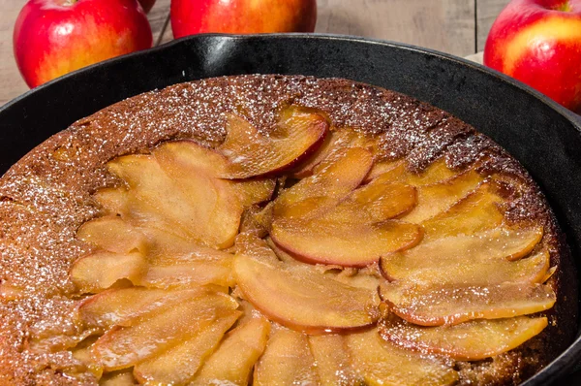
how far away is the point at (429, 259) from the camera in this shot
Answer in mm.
419 mm from the camera.
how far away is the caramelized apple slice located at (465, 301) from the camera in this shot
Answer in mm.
395 mm from the camera.
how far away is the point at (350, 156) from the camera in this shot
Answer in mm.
480 mm from the camera.
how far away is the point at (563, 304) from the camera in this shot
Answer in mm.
415 mm from the camera.
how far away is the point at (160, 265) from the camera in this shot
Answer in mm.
426 mm from the camera.
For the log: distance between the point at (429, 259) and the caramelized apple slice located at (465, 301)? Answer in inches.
Best guess: 1.2 in.
